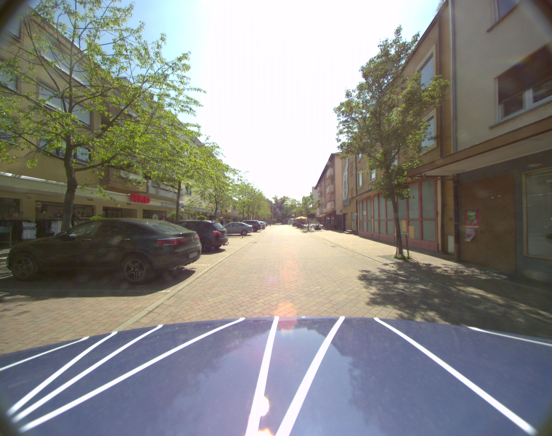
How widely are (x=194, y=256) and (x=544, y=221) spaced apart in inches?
357

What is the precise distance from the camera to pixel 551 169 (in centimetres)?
433

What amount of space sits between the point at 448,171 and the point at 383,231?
8.95 meters

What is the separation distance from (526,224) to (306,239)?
13.2 meters

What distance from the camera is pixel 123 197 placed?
13.7m

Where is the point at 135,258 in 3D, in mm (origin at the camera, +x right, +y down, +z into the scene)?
(-3283, 878, 4495)

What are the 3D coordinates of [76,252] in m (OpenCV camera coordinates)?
(-4.78, 0.77, 4.61)

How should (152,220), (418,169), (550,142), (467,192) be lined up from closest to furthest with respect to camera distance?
(550,142), (467,192), (418,169), (152,220)

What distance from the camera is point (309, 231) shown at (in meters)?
30.8

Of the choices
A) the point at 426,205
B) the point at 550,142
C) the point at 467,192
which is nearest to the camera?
the point at 550,142

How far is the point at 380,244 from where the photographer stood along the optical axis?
1250 centimetres

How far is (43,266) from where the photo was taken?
185 inches

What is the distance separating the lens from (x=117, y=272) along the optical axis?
4.55 metres

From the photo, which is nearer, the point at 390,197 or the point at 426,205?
the point at 390,197

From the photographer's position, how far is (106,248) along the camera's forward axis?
183 inches

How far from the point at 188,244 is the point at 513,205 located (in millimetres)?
8682

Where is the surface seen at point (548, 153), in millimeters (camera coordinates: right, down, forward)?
(5967, -1464, 4259)

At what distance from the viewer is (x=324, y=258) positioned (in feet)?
27.9

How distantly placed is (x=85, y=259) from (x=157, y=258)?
1.75 metres

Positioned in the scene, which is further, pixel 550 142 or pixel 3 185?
pixel 3 185

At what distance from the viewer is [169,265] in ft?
15.2

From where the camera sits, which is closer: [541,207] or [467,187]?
[541,207]

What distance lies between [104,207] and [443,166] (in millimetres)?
19807
